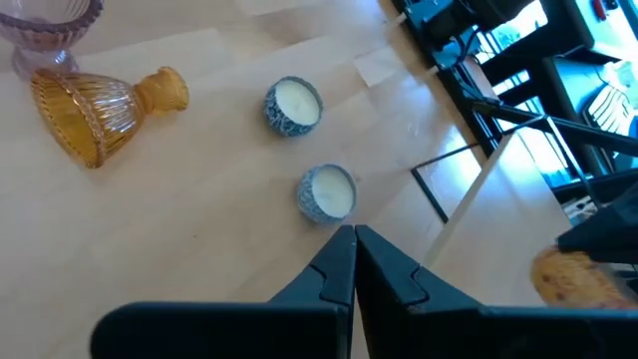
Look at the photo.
Between the surface at column 601, row 285 and the surface at column 403, row 276, the distance is 0.19m.
Between the surface at column 187, row 38 and the surface at column 260, row 174, the distance is 0.16m.
Between the surface at column 168, row 180 and the surface at column 450, row 73, the distance is 0.50m.
The surface at column 187, row 38 is at a depth of 0.33m.
